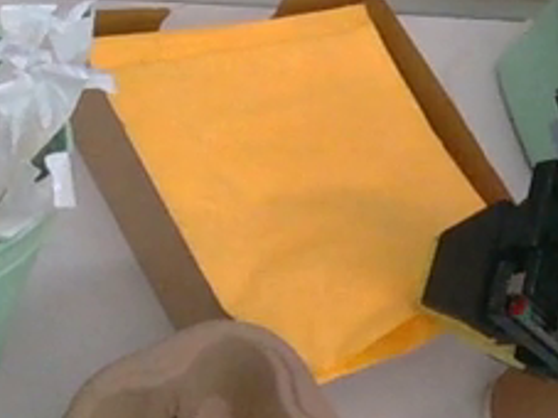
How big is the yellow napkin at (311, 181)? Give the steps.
True size: about 21.0 cm
Edges: (226, 27), (405, 350)
Size in pixels = sqrt((405 - 226)^2 + (350 - 27)^2) = 369 px
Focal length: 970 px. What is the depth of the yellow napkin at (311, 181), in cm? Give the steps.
Distance = focal length * true size / size in pixels = 970 * 21.0 / 369 = 55.2 cm
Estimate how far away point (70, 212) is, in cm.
49.7
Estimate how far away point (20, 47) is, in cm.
24.3
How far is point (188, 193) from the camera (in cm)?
48.5
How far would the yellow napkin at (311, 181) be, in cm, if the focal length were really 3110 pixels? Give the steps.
Distance = focal length * true size / size in pixels = 3110 * 21.0 / 369 = 177.0 cm
